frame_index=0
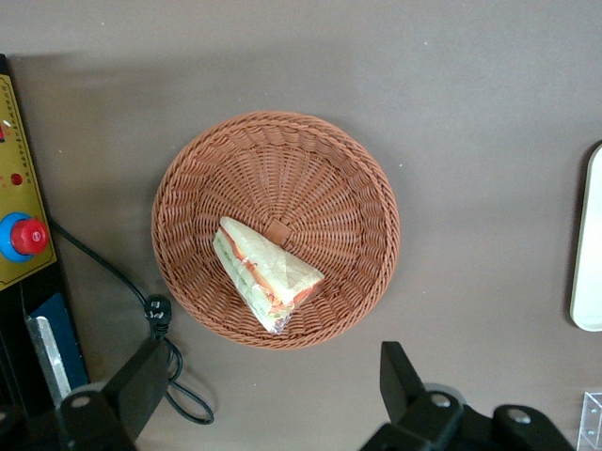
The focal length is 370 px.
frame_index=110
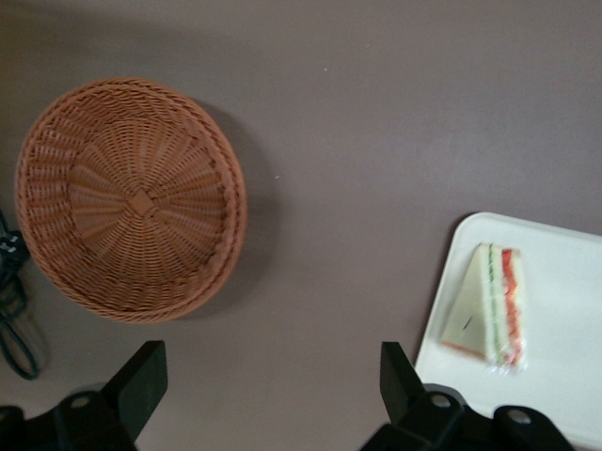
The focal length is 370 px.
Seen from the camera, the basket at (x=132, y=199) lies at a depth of 463 millimeters.
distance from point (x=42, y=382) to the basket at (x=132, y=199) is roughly 334 millimeters
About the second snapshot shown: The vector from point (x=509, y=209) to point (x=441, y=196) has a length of 81 millimeters.
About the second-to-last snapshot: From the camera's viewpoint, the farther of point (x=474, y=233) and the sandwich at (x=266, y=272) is point (x=474, y=233).
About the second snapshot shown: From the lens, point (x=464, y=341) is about 459 millimeters away.
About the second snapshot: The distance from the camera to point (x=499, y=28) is 405 millimeters.
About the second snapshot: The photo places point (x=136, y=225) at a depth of 470 millimeters.
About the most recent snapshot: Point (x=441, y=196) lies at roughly 441 millimeters from the camera.
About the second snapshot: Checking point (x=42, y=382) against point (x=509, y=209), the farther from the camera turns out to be point (x=42, y=382).
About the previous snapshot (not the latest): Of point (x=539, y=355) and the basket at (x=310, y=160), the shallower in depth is the basket at (x=310, y=160).
